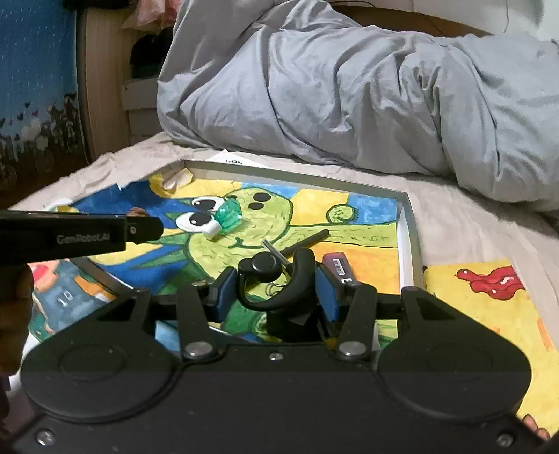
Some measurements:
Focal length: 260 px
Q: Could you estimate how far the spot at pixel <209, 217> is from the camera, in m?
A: Roughly 0.315 meters.
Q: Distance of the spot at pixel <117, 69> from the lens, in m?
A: That's 0.903 meters.
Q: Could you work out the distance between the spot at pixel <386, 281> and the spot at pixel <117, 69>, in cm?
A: Close to 130.9 centimeters.
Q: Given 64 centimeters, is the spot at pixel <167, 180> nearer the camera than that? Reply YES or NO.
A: YES.
